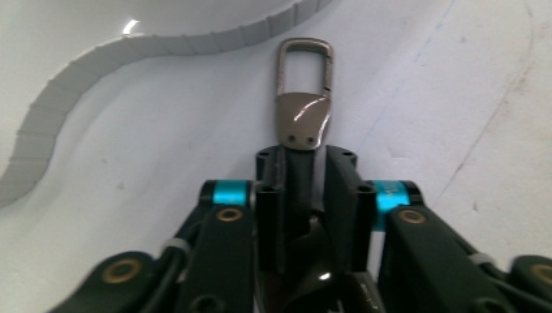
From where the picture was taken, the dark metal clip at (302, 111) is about 9 centimetres away.
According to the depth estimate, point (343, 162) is 8 centimetres from the camera.
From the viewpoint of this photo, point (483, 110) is 11 centimetres away.
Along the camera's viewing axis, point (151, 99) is 11 centimetres out.
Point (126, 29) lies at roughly 10 centimetres from the camera.
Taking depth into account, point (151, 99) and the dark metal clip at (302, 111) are 6 centimetres apart.
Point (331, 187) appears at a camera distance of 9 centimetres.
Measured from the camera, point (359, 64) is 11 centimetres away.
